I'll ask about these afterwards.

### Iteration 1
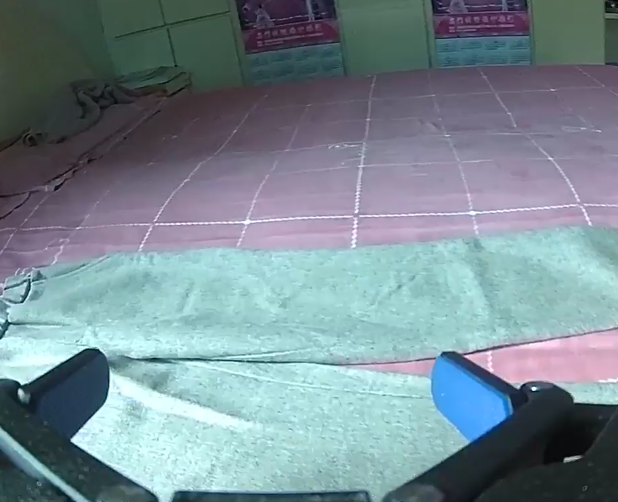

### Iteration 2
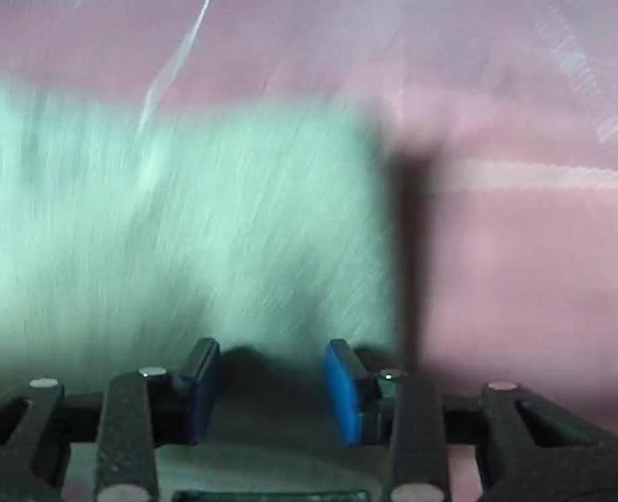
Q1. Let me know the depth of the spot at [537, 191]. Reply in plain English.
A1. The range from the camera to the spot at [537, 191] is 22.2 cm.

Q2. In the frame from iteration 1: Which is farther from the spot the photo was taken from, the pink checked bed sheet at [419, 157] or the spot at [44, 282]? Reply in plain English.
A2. Comparing how far the pink checked bed sheet at [419, 157] and the spot at [44, 282] are from the camera, the farther is the pink checked bed sheet at [419, 157].

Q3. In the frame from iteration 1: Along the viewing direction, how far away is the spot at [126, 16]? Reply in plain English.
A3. The range from the camera to the spot at [126, 16] is 192.4 cm.

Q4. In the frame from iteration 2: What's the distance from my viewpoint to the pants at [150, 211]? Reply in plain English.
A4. The depth at the pants at [150, 211] is 20.2 cm.

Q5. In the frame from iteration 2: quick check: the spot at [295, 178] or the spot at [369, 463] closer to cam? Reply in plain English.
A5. Weighing the spot at [295, 178] against the spot at [369, 463] for camera distance, the nearer is the spot at [369, 463].

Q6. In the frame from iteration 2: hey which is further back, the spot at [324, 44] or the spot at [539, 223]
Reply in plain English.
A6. Checking the spot at [324, 44] against the spot at [539, 223], the farther from the camera turns out to be the spot at [324, 44].

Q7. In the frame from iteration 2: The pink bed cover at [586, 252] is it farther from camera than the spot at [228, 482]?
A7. yes

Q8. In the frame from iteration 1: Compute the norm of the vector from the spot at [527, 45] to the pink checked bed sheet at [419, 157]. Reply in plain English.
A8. In the real scene, the spot at [527, 45] and the pink checked bed sheet at [419, 157] are separated by 132.8 cm, point to point.

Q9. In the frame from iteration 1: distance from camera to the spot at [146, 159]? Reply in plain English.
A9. The spot at [146, 159] has a depth from the camera of 106.8 cm.

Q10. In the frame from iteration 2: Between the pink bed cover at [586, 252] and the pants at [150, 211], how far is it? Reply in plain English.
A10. From the pants at [150, 211] to the pink bed cover at [586, 252] it is 19.0 cm.

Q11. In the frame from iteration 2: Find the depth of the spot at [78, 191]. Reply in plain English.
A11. The distance between the camera and the spot at [78, 191] comes out to 21.4 cm.

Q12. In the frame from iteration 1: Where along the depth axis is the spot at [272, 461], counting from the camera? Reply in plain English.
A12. The camera is separated from the spot at [272, 461] by 36.8 cm.

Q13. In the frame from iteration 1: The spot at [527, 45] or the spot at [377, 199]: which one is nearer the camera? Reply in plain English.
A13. Between the spot at [527, 45] and the spot at [377, 199], the one that comes first in depth is the spot at [377, 199].

